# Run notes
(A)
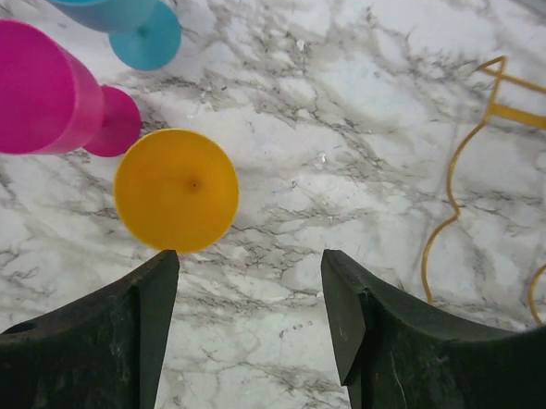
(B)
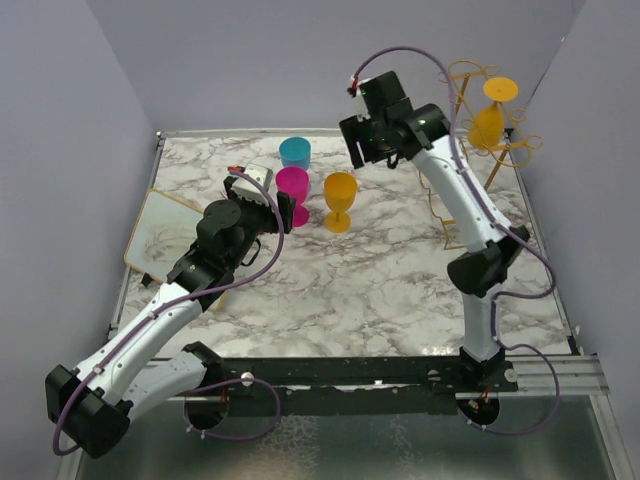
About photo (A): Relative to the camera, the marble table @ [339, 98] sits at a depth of 406 mm.
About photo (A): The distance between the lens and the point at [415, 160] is 421 mm.
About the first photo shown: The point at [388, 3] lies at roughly 400 mm from the camera.
